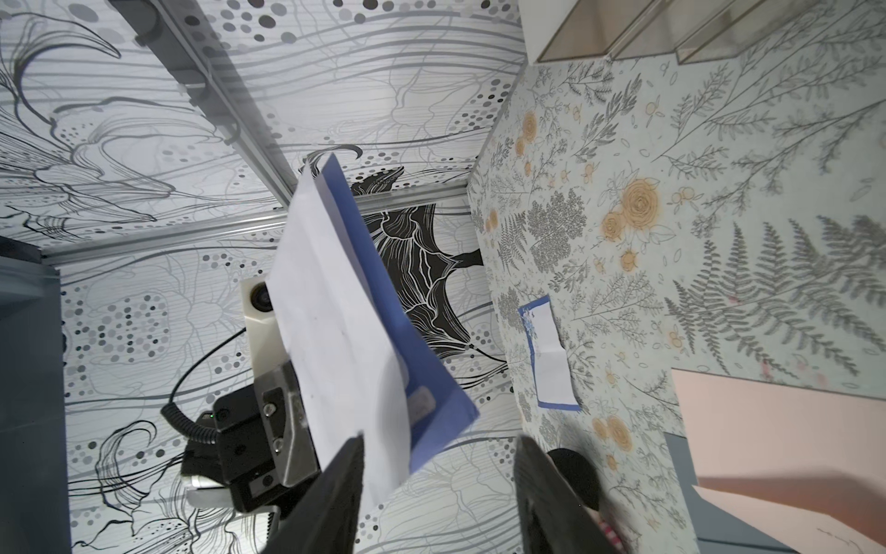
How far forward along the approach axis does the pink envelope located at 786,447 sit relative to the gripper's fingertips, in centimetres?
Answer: 8.3 cm more.
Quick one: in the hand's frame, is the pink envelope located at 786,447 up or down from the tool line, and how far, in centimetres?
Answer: Move the gripper 10.8 cm down.
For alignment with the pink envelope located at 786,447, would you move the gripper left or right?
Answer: My answer: right.
